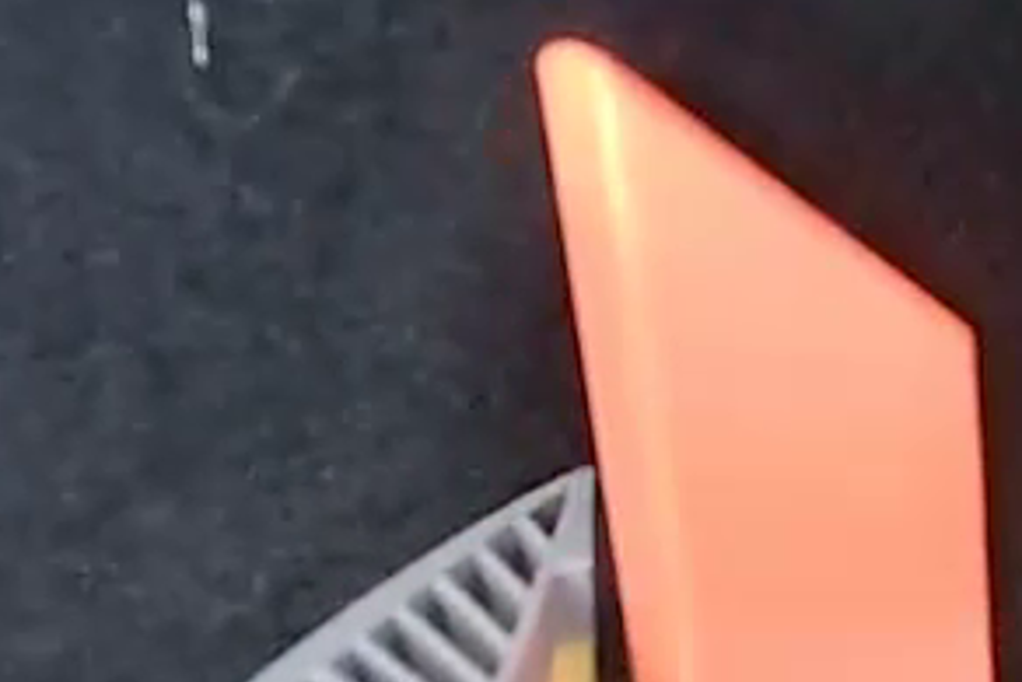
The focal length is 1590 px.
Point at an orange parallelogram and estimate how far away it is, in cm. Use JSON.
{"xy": [778, 382], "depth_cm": 10.1}
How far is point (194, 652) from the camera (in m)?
0.120
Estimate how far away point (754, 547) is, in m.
0.106
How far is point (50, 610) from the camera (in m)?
0.118
